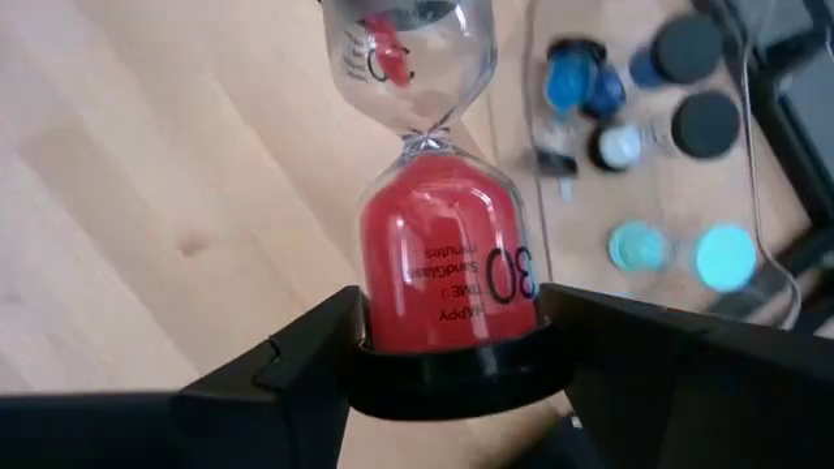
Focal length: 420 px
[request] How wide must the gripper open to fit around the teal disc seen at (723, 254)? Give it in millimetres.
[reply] I'd put it at 42 mm.
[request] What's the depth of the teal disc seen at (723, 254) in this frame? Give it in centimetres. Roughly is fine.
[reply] The depth is 28 cm.
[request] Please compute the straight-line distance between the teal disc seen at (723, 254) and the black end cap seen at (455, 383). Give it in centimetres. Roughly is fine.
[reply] Roughly 29 cm.
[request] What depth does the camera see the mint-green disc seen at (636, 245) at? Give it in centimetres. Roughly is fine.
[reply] Roughly 35 cm from the viewpoint.
